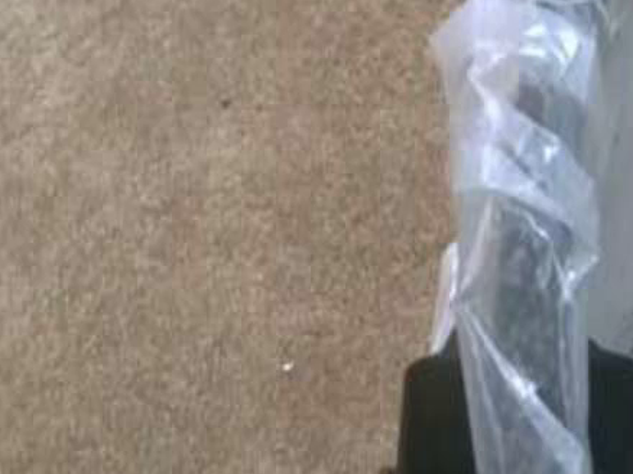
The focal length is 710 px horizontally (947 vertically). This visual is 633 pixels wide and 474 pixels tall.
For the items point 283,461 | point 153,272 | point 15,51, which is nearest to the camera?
point 283,461

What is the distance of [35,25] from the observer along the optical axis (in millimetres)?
413

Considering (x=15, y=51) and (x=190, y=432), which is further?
(x=15, y=51)

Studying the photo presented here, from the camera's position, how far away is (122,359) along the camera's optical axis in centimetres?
35.0

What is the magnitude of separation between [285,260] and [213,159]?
0.056 metres

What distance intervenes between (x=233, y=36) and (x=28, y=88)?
106 mm

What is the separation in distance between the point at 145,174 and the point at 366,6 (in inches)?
5.20

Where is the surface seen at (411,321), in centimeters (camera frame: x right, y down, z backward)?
(4.6, 3.0, -33.6)

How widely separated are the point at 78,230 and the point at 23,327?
1.69 inches

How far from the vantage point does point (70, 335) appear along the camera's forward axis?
0.357 metres

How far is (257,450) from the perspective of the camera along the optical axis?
0.327 meters

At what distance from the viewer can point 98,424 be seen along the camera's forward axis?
0.342 meters

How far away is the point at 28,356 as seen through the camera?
14.04 inches

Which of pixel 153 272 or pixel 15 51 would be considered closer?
pixel 153 272

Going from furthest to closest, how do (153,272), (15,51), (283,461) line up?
(15,51) > (153,272) > (283,461)

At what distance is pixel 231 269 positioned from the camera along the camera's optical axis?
356 millimetres

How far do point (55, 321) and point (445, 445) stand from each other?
0.291 m

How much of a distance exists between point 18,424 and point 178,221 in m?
0.101

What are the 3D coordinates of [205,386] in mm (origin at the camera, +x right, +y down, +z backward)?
(-50, 53, -340)

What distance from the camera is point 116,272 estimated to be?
14.32 inches

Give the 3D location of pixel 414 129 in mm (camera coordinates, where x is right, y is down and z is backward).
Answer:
(51, -41, -367)

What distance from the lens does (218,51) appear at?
395mm
